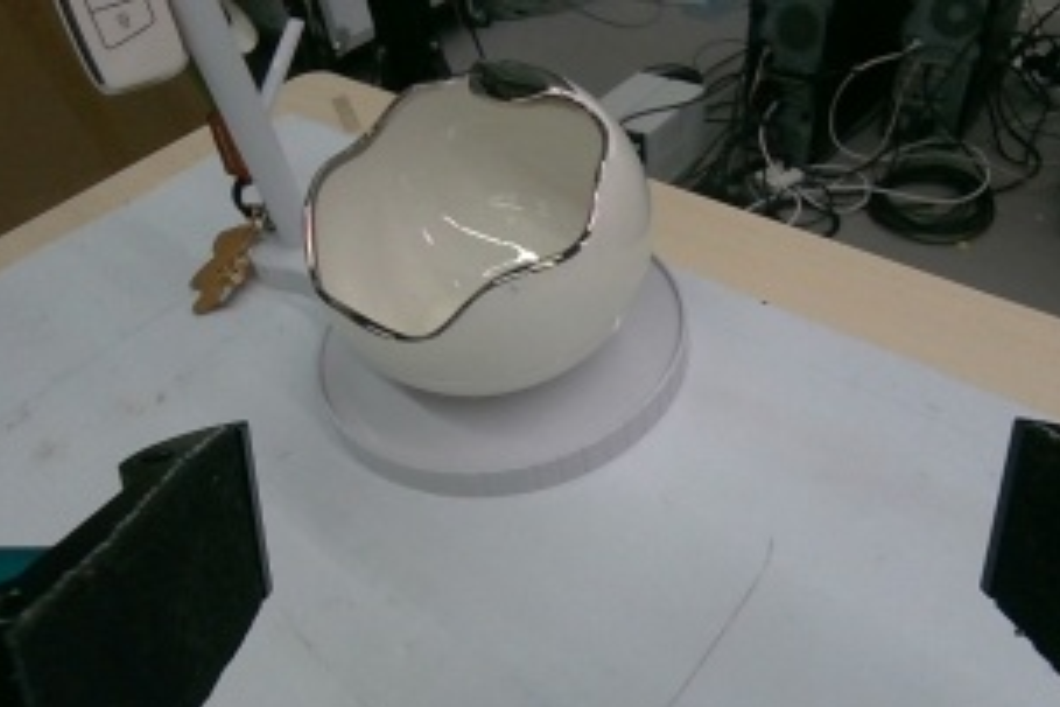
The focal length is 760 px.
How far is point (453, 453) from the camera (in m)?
0.30
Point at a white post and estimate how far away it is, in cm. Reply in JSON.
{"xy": [229, 106], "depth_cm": 35.2}
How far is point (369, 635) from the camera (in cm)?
26.7
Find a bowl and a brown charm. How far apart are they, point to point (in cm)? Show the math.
Bowl: at (477, 239), depth ~ 34.1 cm
Brown charm: at (222, 267), depth ~ 40.7 cm
Offset across the image ~ 14.3 cm
Depth offset = 40.7 - 34.1 = 6.6 cm
Straight-line distance = sqrt(offset across the image**2 + depth offset**2) = sqrt(14.3**2 + 6.6**2) = 15.7 cm
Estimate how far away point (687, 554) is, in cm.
27.1
